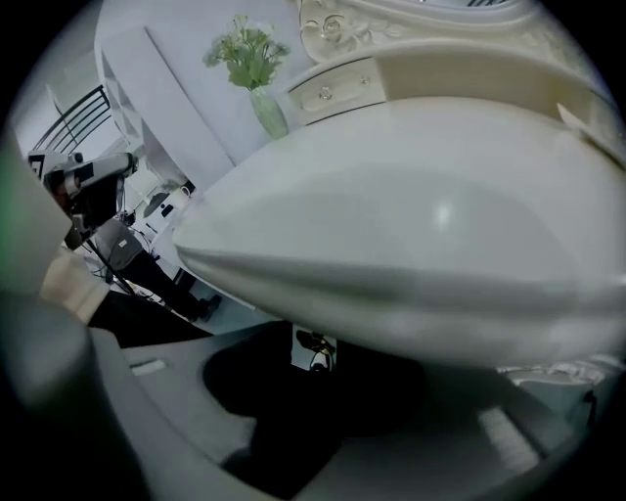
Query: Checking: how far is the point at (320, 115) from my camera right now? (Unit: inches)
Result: approximately 8.9 in
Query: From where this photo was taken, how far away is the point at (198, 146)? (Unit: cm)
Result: approximately 55.5 cm
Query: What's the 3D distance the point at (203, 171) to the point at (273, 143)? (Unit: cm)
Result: approximately 60.8 cm
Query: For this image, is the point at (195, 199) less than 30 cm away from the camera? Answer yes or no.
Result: no
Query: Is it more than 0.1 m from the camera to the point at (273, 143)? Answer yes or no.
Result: yes
